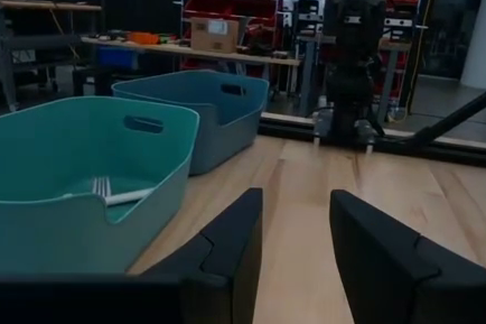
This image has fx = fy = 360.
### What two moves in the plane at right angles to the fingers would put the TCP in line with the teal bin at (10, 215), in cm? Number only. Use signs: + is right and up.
-17.9, -6.7

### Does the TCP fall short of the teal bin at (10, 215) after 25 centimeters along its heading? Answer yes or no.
No

